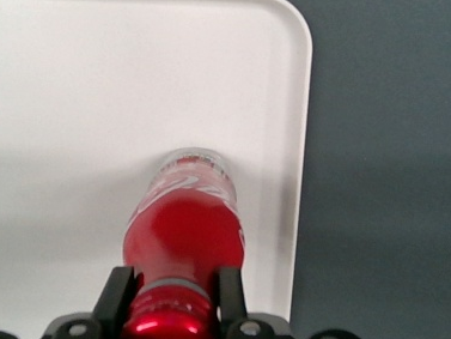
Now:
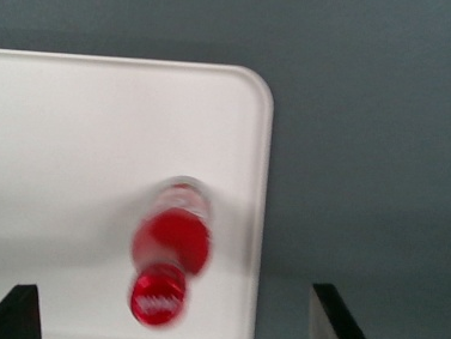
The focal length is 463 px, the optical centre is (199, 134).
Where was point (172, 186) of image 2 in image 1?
[180, 160]
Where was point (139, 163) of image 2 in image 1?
[136, 128]
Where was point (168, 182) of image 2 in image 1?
[174, 154]
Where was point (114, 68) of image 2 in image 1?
[97, 1]
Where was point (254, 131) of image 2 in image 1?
[287, 80]
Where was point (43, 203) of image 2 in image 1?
[14, 183]
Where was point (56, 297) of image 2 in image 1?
[38, 302]
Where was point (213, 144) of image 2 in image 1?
[233, 99]
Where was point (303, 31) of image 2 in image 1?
out of view
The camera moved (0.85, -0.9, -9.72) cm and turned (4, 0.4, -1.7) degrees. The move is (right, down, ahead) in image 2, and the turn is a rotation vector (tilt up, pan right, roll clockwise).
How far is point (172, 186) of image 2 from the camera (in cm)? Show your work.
In image 1: (180, 160)
Lens distortion: small
Without the rotation = (180, 160) rotated by (-4, -0.4, 1.7) degrees = (175, 192)
Parallax in y = 192 - 186 = 6 px, too small to triangulate
Depth: about 39.5 cm
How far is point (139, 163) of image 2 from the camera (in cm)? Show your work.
In image 1: (136, 128)
Lens distortion: small
Without the rotation = (136, 128) rotated by (-4, -0.4, 1.7) degrees = (132, 158)
Parallax in x = 132 - 139 = -7 px, too small to triangulate
Depth: about 39.6 cm
